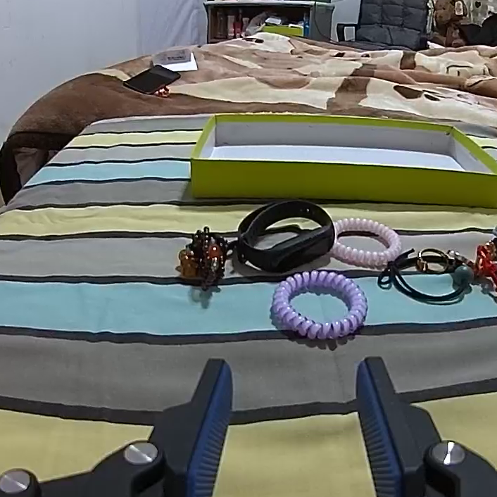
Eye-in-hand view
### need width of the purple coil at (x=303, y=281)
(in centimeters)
The purple coil at (x=303, y=281): about 5.1 cm.

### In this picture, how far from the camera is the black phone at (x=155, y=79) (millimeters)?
957 mm.

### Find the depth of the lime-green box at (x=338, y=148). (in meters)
I'd estimate 0.462 m.

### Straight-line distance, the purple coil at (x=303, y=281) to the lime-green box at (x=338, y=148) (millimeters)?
I'd say 253 mm.

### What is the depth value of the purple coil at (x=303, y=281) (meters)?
0.252 m or so.

